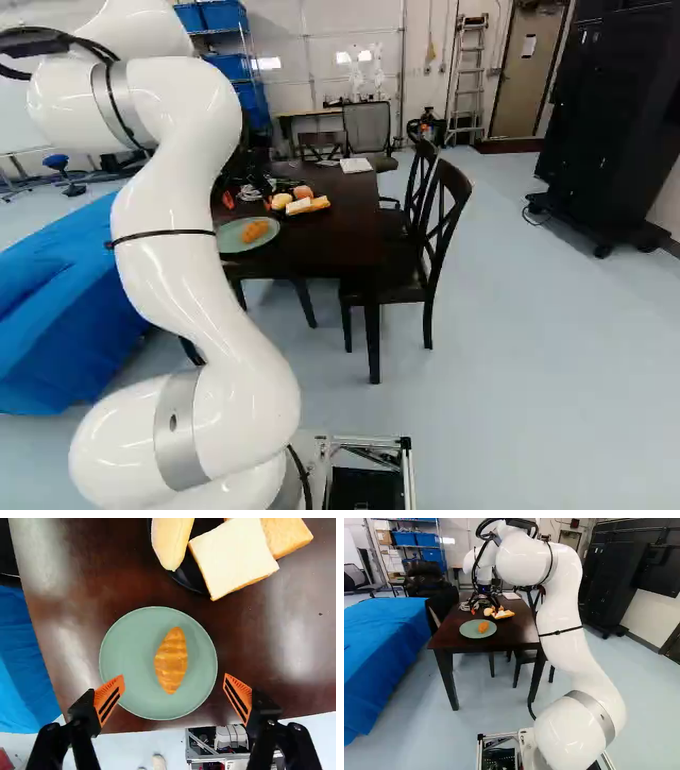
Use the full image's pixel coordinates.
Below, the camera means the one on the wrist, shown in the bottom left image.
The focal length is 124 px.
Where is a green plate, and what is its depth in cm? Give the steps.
Position in the image: (131, 696)
Endpoints: (124, 615), (193, 710)
Apparent span = sqrt((193 - 124)**2 + (710 - 615)**2) = 117 px
True span ~ 25.9 cm
Distance = focal length * true span / apparent span = 124 * 25.9 / 117 = 27.4 cm
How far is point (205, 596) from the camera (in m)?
0.251
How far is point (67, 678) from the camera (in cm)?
30.7
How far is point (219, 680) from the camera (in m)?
0.286
